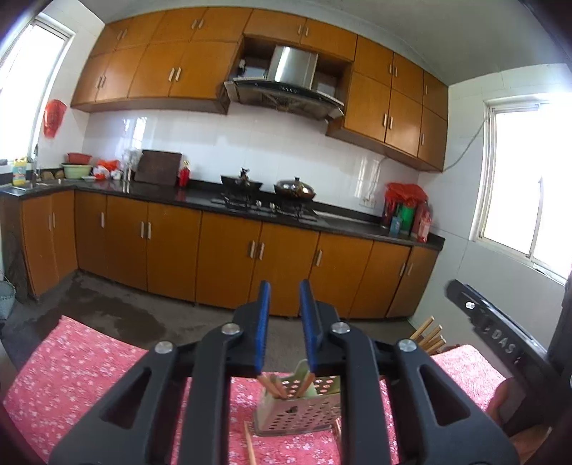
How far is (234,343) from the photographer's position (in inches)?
2.75

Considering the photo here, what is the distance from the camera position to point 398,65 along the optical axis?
4.213ft

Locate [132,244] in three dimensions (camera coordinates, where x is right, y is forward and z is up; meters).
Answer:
(-1.015, 1.211, -0.071)

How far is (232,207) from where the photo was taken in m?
1.304

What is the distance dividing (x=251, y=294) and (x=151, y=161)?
53.41 inches

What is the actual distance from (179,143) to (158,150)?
0.188 m

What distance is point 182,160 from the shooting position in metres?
1.633

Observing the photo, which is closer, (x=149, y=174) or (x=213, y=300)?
(x=213, y=300)

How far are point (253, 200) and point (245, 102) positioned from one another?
2.738 ft

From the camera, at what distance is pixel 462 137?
4.306 feet

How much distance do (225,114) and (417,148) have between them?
1.627 metres

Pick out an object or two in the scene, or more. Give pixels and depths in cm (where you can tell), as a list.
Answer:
- pale green perforated utensil holder (297, 411): 20.5 cm
- red flowered tablecloth (72, 376)
- bare floor (107, 304): 108.4 cm

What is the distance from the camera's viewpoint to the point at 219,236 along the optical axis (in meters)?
1.279

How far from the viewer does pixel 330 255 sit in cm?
140.4

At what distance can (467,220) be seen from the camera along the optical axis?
128.8 cm

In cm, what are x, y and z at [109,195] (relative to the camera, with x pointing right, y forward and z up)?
(-116.6, 110.5, 25.5)

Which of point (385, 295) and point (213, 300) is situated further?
point (385, 295)
